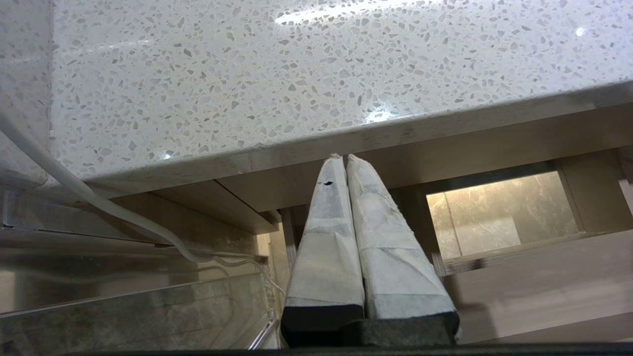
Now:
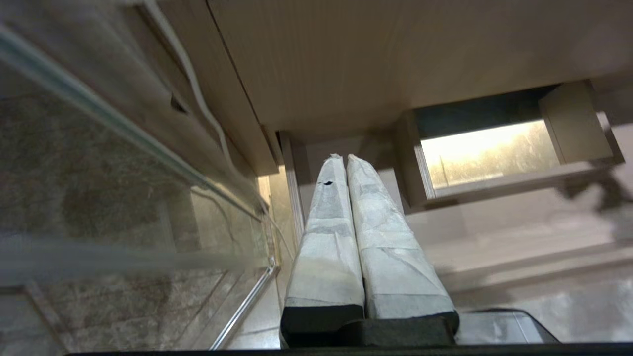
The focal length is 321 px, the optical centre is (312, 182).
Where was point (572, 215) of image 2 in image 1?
[590, 284]
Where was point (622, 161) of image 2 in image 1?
out of view
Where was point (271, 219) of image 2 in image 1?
[270, 269]
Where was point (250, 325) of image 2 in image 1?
out of view
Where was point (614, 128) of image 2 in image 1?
out of view
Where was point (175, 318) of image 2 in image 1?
out of view
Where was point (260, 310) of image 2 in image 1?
out of view
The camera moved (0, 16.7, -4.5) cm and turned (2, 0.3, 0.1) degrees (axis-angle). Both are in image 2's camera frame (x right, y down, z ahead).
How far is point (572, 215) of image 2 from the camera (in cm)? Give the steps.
In image 1: (590, 284)
Lens distortion: small
Without the rotation = (590, 284) rotated by (-2, -0.3, -0.1) degrees = (591, 295)
Shift in y = 295 − 215 = 80 px
Pixels from centre = 295 − 182 = 113 px
Depth = (focal length × move down − pixels from centre × move ahead) / shift = (321 × 16.7 − 113 × (-4.5)) / 80 = (5360.7 − (-508.5)) / 80 = 5869.2 / 80 = 73.4 cm
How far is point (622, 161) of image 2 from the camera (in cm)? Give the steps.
In image 1: out of view, so can't triangulate
Depth ≈ 62.8 cm
